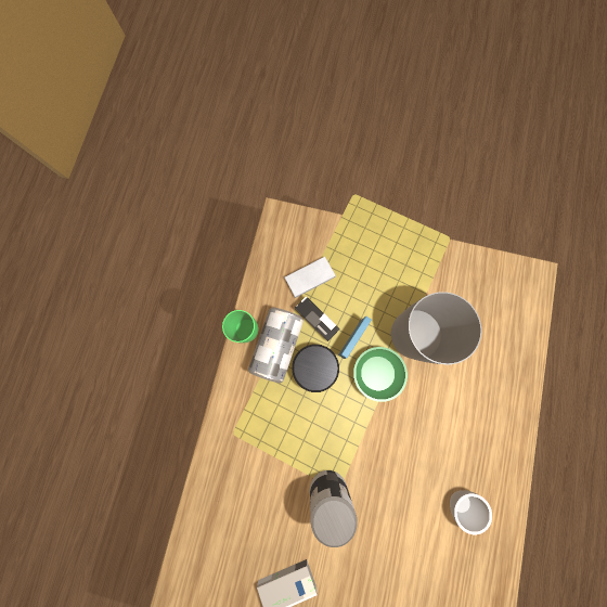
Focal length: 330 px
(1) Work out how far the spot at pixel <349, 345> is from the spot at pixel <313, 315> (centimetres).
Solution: 8.7 cm.
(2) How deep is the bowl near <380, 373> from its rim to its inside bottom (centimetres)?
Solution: 2.1 cm.
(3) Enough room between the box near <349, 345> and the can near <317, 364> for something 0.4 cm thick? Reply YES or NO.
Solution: YES.
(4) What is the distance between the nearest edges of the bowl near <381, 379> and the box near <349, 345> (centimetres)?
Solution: 1.9 cm.
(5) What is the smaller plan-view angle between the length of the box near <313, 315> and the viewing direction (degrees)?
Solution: 43 deg.
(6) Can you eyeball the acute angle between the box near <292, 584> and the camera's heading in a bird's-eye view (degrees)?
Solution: 71 deg.
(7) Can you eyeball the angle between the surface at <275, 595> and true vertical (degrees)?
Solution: 90 deg.
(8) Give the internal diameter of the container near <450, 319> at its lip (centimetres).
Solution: 10.6 cm.
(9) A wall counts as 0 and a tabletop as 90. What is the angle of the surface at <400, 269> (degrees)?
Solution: 90 deg.
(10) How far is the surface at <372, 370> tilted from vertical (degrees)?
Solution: 90 deg.
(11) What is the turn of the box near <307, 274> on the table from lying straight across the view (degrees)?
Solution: 28 deg.
